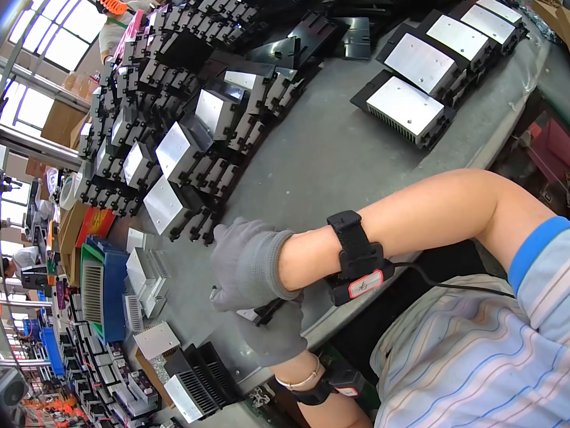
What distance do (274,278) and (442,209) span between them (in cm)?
14.8

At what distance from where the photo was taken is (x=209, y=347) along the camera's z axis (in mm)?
388

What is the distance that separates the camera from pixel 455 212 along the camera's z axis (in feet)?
0.52

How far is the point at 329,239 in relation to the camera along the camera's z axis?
183 millimetres

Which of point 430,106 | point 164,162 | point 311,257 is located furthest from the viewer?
point 164,162

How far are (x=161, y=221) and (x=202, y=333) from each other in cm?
22.9

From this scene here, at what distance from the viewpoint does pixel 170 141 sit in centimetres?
33.0

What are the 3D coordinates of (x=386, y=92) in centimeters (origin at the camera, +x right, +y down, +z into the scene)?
(13.0, -16.4, 26.5)

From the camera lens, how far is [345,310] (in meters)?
0.31

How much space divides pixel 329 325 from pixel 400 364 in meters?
0.13

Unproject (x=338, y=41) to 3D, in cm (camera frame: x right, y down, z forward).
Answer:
(9.5, -34.4, 37.4)

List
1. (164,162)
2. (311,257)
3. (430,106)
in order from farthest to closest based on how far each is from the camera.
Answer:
1. (164,162)
2. (430,106)
3. (311,257)

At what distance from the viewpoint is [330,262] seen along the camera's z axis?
0.18 m

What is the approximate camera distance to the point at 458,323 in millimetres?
196

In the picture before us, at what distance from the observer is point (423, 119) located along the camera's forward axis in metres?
0.24

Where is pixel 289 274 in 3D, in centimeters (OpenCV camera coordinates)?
(0.3, 4.8, 18.5)

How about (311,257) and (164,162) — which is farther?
(164,162)

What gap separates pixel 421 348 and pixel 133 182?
540 mm

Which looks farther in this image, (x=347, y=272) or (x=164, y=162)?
(x=164, y=162)

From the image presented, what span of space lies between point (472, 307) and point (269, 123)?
0.43 meters

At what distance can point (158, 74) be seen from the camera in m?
0.46

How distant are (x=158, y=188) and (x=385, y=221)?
0.35 metres
